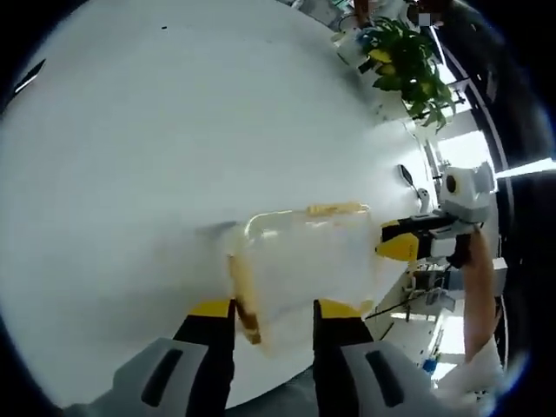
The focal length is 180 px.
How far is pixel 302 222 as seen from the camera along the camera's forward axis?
221mm

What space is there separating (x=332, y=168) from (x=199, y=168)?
197 millimetres

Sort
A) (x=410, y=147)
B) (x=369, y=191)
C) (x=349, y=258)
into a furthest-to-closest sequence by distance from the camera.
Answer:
(x=410, y=147) > (x=369, y=191) > (x=349, y=258)

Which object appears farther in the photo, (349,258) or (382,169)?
(382,169)

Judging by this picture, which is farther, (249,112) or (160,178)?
(249,112)

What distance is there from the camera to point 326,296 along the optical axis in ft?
0.75

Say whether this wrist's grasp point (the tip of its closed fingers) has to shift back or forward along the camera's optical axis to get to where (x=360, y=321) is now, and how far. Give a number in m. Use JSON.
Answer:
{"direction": "back", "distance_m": 0.047}

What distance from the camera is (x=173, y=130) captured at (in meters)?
0.15

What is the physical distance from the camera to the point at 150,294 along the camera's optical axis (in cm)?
12.4

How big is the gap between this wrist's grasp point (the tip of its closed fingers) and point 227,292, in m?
0.06

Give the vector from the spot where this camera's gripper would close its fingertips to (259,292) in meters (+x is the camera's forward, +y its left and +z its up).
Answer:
(0.054, 0.014, -0.030)

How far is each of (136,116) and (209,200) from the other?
0.13m

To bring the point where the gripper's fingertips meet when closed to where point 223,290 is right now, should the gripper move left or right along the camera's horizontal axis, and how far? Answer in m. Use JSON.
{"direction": "left", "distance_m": 0.047}

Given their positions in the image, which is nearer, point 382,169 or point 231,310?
point 231,310

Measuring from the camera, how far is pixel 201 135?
16.9 centimetres

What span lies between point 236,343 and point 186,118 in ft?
0.80

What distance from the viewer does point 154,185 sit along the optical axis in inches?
5.48

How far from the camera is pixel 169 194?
0.482 feet

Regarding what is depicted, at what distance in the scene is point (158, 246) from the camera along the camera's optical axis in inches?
5.35

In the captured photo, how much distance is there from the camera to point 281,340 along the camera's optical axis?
185 mm

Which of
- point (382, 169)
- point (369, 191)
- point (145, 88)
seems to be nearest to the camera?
point (145, 88)

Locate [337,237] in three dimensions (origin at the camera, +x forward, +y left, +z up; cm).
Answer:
(25.4, -9.0, -3.3)

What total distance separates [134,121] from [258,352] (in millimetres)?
285

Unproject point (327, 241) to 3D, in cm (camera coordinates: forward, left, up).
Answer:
(24.1, -7.1, -3.6)

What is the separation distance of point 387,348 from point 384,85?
54.6 centimetres

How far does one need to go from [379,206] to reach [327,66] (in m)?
0.39

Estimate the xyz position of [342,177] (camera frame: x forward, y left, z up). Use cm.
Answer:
(28.5, -11.1, 6.1)
